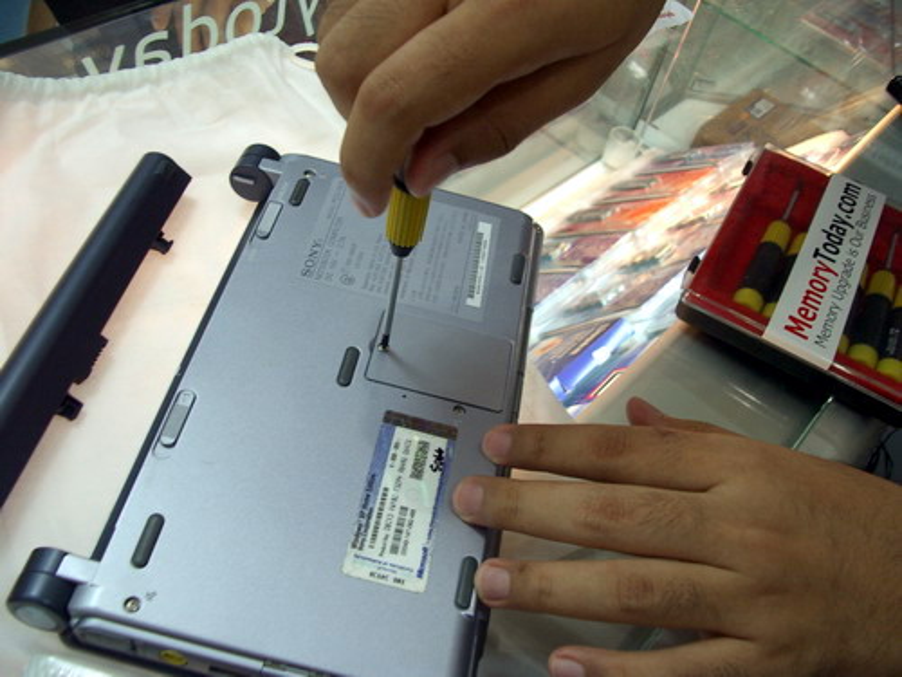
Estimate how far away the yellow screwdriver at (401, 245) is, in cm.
36.2
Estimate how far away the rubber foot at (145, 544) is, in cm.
33.6
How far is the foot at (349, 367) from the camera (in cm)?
40.6
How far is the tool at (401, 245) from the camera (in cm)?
36.2
